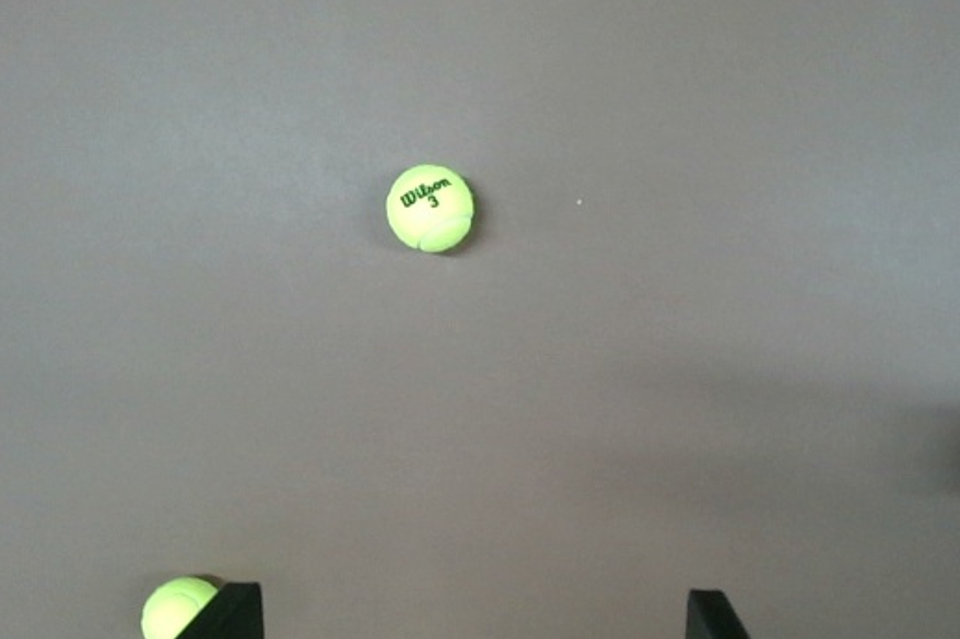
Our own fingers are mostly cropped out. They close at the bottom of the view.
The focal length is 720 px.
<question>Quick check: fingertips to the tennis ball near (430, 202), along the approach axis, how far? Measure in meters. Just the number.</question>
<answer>0.415</answer>
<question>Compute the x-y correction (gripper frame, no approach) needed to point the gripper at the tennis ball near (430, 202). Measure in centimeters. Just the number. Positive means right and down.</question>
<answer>-6.1, -14.9</answer>
